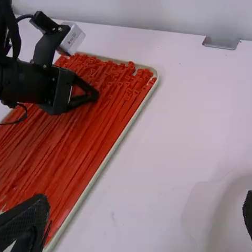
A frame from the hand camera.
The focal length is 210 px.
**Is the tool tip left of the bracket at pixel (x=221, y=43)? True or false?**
true

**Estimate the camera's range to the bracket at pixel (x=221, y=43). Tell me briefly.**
In camera coordinates, the bracket at pixel (x=221, y=43) has a depth of 40.1 centimeters.

